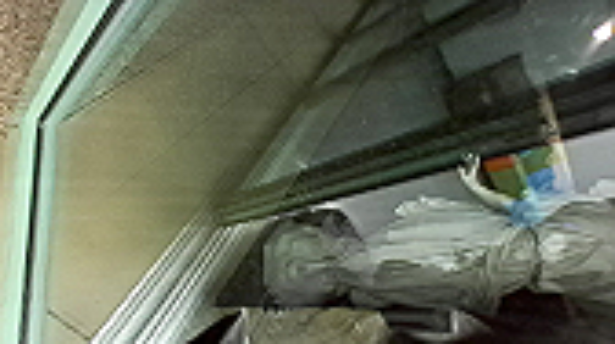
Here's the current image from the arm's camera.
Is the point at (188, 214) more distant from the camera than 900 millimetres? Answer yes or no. Yes.
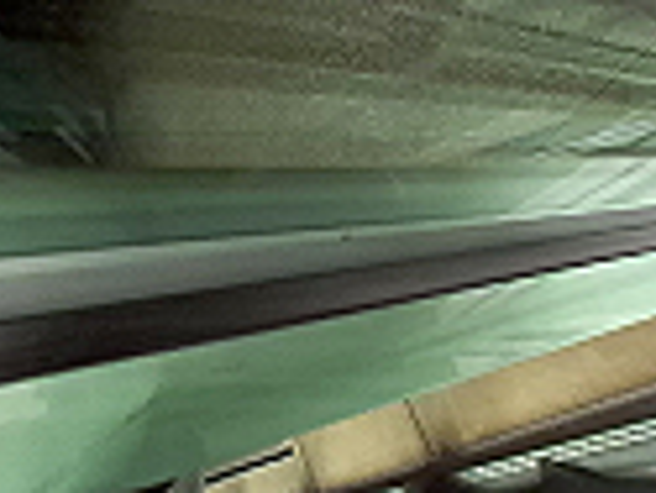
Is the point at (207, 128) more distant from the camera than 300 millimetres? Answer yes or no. No.
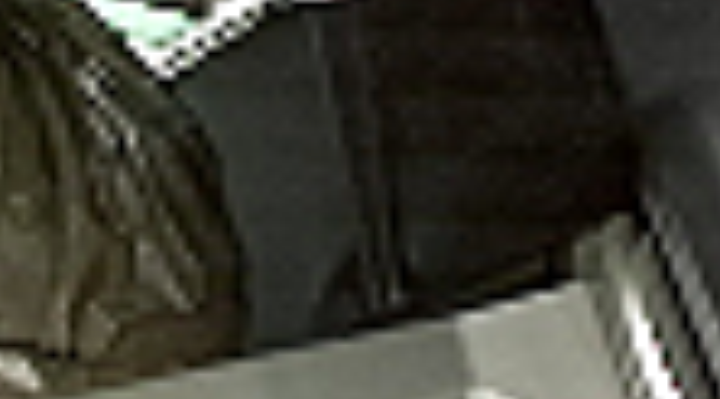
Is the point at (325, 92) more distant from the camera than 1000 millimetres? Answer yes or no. No.
